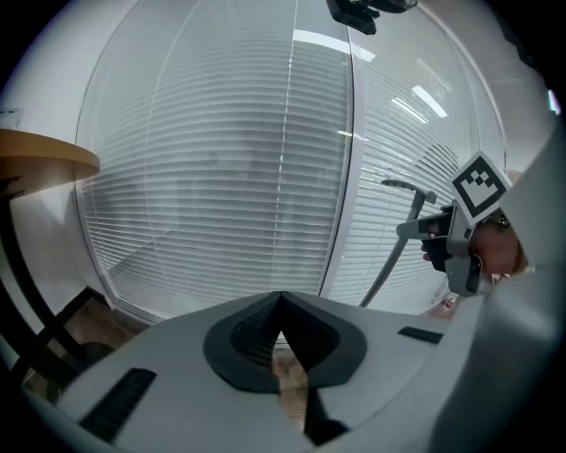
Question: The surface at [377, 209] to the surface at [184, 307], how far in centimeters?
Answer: 77.1cm

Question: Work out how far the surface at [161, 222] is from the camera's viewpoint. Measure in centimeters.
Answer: 30.1cm

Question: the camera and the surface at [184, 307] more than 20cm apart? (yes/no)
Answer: Yes

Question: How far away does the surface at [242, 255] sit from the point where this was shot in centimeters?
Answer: 35.1cm

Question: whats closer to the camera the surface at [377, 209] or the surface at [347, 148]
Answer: The surface at [347, 148]

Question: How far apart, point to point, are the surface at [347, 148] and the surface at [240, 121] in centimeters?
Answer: 25.6cm

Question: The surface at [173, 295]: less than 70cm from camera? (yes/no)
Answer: Yes

